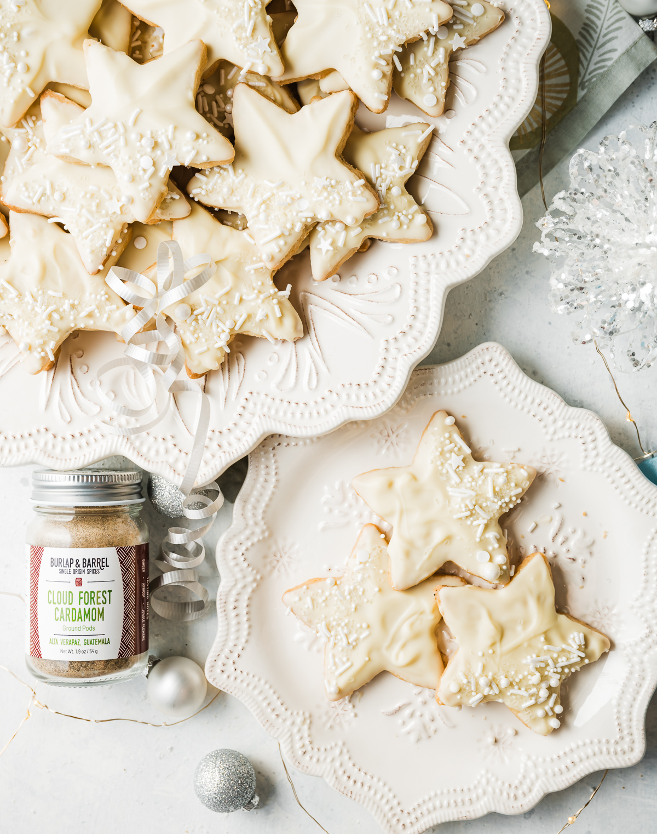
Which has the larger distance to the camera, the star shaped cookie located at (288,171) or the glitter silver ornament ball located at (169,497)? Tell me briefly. I think the glitter silver ornament ball.
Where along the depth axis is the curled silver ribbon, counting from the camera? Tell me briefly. 35 centimetres.
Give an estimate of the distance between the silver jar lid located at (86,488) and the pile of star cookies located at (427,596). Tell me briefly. roughly 16 centimetres
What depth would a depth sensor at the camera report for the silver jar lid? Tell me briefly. It's roughly 37 centimetres from the lens.
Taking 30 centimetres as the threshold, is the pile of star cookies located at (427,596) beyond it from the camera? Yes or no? yes
